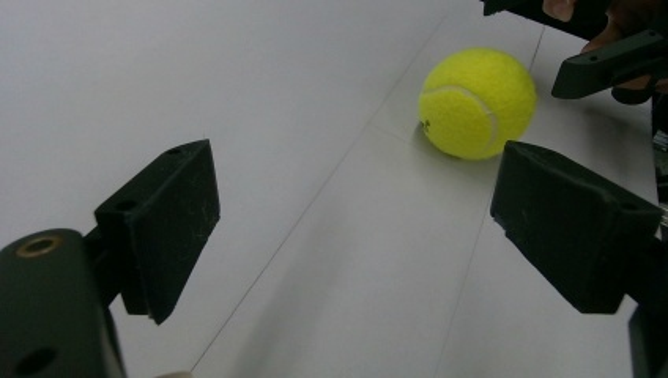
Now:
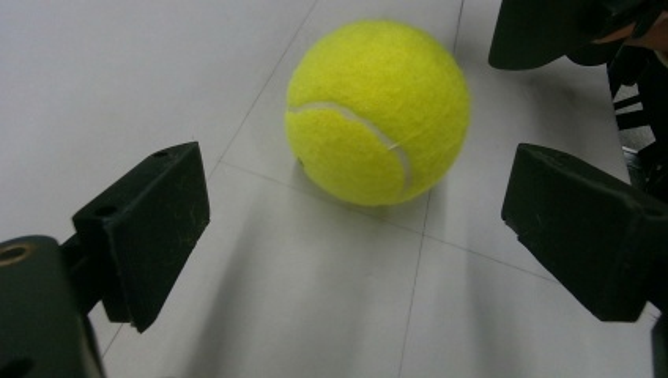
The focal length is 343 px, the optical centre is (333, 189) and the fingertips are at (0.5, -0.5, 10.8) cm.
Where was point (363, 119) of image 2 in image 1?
[475, 95]
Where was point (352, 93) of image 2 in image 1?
[470, 82]
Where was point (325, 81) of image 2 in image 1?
[455, 75]
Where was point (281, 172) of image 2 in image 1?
[406, 133]
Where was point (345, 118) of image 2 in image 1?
[464, 95]
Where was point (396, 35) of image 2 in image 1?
[498, 55]
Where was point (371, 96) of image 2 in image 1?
[481, 84]
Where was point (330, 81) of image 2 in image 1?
[458, 75]
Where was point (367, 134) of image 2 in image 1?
[476, 104]
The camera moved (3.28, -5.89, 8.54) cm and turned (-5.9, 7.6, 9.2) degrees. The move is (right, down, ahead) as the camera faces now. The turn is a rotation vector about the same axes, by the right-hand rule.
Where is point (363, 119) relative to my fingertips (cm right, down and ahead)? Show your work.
Same point in image 1: (475, 95)
Lens distortion: small
With the camera's turn undone = (475, 95) rotated by (5.9, -7.6, -9.2) degrees = (409, 43)
Disparity in y = 43 - 119 = -76 px
Pixels from centre = 43 - 189 = -146 px
Depth = (focal length * move down - pixels from centre * move ahead) / disparity = (343 * (-5.89) - (-146) * 8.54) / (-76) = (-2020.27 - (-1246.84)) / (-76) = -773.43 / (-76) = 10.2 cm
Right of the camera = (x - centre x) * depth / focal length = (363 - 333) * 10.2 / 343 = 0.9 cm
Down from the camera = (y - centre y) * depth / focal length = (119 - 189) * 10.2 / 343 = -2.1 cm
Offset = (right, down, depth) - fingertips = (0.9, -2.1, 10.2) - (0.5, -0.5, 10.8) = (0.4, -1.6, -0.6) cm
If I closed now, would that point be between the fingertips? maybe
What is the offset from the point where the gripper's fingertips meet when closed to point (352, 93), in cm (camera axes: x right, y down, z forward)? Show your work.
Same point in image 1: (470, 82)
Lens distortion: small
With the camera's turn undone = (470, 82) rotated by (5.9, -7.6, -9.2) degrees = (403, 30)
Disparity in y = 30 - 93 = -63 px
Pixels from centre = 30 - 189 = -159 px
Depth = (focal length * move down - pixels from centre * move ahead) / disparity = (343 * (-5.89) - (-159) * 8.54) / (-63) = (-2020.27 - (-1357.86)) / (-63) = -662.41 / (-63) = 10.5 cm
Right of the camera = (x - centre x) * depth / focal length = (352 - 333) * 10.5 / 343 = 0.6 cm
Down from the camera = (y - centre y) * depth / focal length = (93 - 189) * 10.5 / 343 = -2.9 cm
Offset = (right, down, depth) - fingertips = (0.6, -2.9, 10.5) - (0.5, -0.5, 10.8) = (0.1, -2.4, -0.3) cm
If I closed now, would that point be between the fingertips? no
